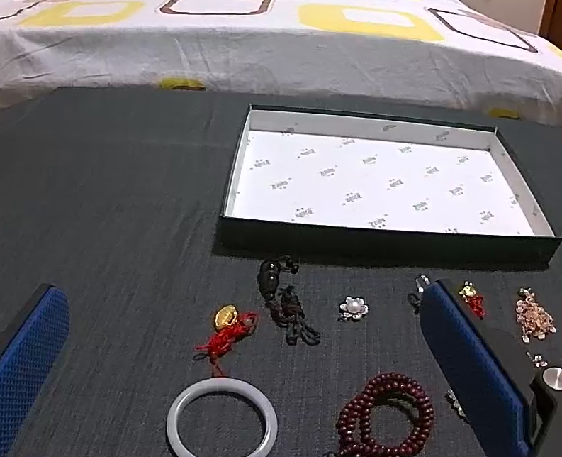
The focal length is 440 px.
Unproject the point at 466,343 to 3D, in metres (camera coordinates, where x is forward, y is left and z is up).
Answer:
(0.093, -0.043, -0.028)

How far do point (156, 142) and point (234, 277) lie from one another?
0.240 metres

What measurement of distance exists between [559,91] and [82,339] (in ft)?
2.745

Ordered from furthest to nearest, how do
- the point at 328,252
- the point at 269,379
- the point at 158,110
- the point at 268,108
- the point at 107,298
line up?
the point at 158,110 → the point at 268,108 → the point at 328,252 → the point at 107,298 → the point at 269,379

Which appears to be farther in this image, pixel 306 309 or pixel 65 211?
pixel 65 211

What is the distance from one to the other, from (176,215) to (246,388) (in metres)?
0.197

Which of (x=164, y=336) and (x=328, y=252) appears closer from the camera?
(x=164, y=336)

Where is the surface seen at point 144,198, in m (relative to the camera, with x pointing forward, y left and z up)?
(0.428, 0.139, 0.029)

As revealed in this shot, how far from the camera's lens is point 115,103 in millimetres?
597

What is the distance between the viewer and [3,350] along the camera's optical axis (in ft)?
0.260

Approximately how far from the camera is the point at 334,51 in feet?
2.144

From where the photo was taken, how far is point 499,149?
1.660ft

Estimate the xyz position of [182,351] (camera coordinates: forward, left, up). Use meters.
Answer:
(0.302, 0.069, -0.091)

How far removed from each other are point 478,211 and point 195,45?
503 millimetres

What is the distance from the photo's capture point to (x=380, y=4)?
83.1cm

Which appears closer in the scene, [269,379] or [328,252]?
[269,379]

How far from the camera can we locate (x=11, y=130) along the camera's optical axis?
0.515 meters

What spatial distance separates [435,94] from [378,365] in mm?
528

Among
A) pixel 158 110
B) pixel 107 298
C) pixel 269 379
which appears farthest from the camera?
pixel 158 110

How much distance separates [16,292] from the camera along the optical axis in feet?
1.044

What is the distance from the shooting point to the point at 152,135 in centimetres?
52.6

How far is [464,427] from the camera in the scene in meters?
0.265

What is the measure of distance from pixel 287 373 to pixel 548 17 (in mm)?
2437
